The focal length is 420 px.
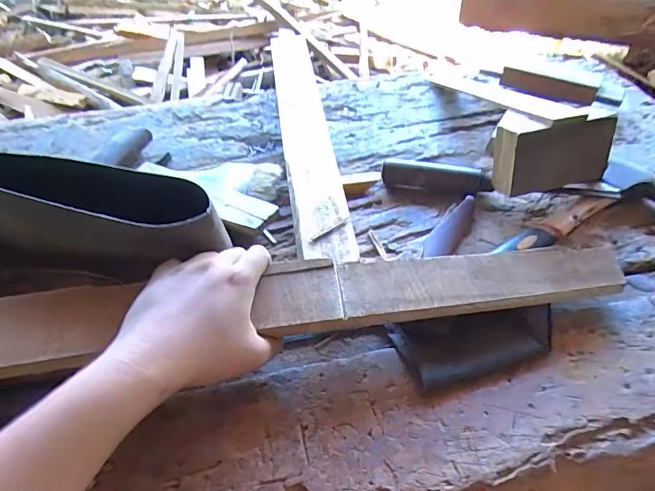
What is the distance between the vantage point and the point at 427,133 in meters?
0.56

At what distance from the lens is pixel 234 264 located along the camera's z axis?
343 mm

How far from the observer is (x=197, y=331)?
0.29 metres

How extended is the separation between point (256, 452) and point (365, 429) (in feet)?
0.27

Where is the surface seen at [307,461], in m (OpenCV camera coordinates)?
(-0.014, 0.155, 0.305)

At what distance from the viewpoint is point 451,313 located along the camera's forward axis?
34.3 cm

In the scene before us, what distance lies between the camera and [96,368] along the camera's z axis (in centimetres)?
26.7

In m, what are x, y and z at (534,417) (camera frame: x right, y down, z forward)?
(0.155, 0.129, 0.312)

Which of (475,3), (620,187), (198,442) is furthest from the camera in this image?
(475,3)

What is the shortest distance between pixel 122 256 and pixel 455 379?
1.142 feet

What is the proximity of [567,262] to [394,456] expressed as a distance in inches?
8.81

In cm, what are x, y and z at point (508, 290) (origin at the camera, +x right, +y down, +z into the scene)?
(15.2, 3.8, 35.0)

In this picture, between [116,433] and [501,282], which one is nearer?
[116,433]

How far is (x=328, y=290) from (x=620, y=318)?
0.26 metres

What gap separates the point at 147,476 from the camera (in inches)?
12.18

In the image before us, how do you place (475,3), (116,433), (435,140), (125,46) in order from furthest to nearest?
1. (125,46)
2. (475,3)
3. (435,140)
4. (116,433)

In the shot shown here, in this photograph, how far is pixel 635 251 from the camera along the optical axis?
410 mm

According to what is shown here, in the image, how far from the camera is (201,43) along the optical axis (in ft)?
5.09

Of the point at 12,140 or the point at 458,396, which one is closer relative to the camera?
the point at 458,396

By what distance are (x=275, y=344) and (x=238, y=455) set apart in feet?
0.27

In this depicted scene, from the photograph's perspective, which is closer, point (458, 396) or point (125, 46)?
point (458, 396)

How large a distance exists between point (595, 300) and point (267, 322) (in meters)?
0.29

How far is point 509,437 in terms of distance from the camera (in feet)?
0.99
